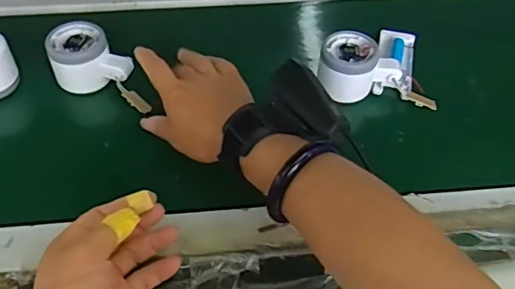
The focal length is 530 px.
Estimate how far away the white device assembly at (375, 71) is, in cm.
56.7
